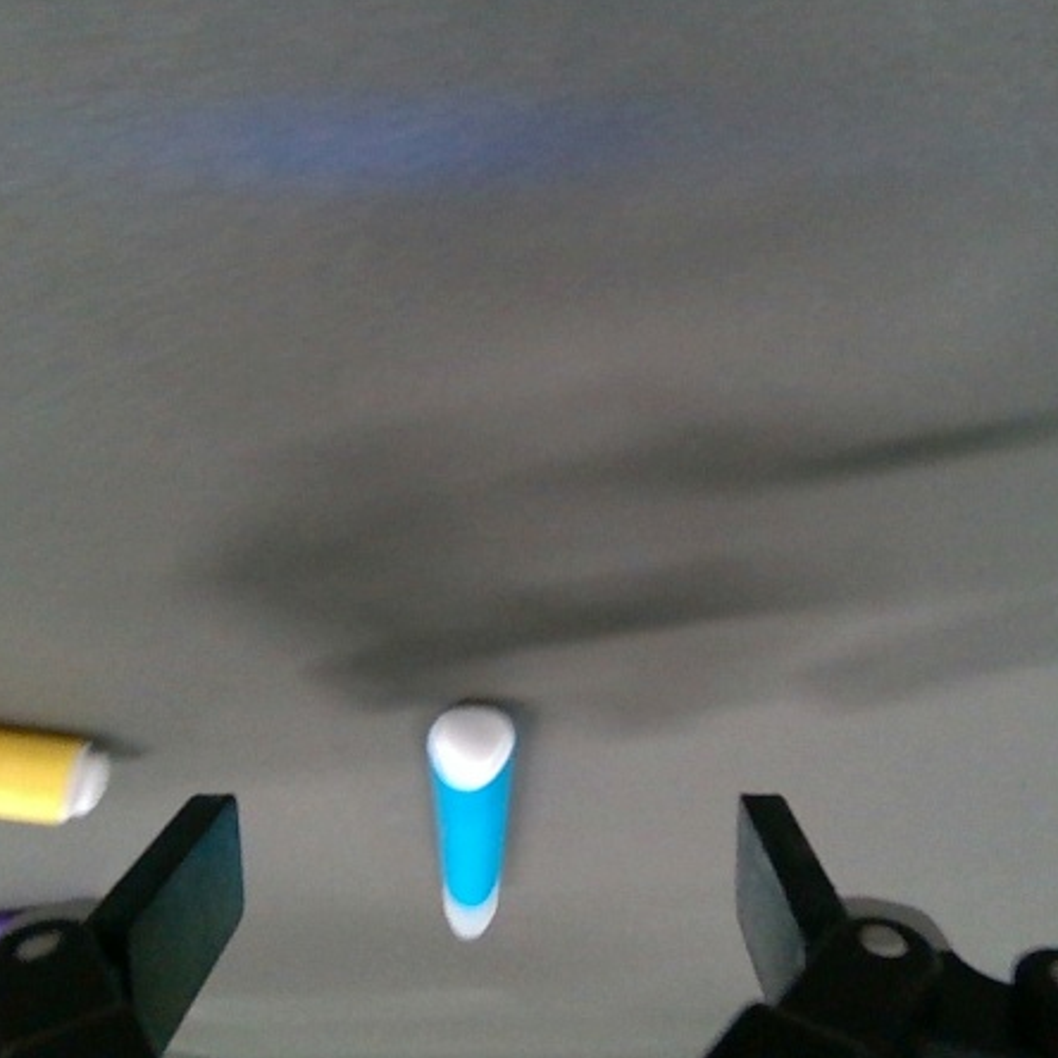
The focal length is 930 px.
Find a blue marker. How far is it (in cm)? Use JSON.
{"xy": [473, 837], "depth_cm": 18.5}
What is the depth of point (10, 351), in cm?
9.2
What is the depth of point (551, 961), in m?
0.333
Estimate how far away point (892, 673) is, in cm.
15.0
